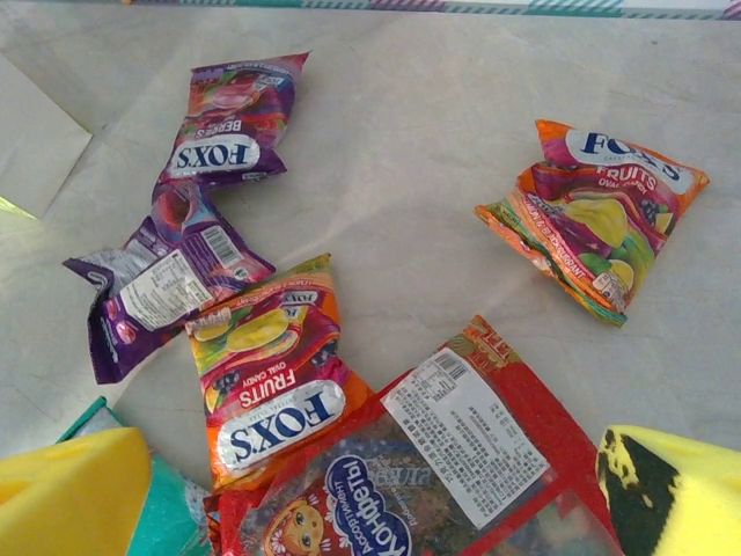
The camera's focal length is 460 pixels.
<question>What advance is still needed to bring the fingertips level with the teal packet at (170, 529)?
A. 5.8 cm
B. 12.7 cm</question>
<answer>B.</answer>
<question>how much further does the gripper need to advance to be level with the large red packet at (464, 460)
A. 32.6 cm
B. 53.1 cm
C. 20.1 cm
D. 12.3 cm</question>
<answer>D.</answer>
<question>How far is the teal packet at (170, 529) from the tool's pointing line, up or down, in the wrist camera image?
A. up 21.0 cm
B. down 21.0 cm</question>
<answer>B.</answer>
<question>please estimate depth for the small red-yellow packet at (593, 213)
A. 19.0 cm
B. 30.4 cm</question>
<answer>B.</answer>
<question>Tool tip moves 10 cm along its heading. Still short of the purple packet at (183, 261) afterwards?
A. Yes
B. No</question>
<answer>A.</answer>
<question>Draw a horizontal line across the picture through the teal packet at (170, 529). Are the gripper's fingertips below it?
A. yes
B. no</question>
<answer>B.</answer>
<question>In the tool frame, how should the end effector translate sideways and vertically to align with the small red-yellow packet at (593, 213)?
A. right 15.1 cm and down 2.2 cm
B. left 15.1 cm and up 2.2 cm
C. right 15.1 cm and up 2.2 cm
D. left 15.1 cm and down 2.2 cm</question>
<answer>A.</answer>
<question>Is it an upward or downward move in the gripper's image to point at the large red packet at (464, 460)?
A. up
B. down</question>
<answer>B.</answer>
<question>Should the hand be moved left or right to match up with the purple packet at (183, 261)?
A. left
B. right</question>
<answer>A.</answer>
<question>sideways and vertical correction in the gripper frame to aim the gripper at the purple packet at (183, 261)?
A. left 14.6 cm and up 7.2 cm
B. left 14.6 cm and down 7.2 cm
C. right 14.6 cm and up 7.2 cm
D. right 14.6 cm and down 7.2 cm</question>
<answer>B.</answer>
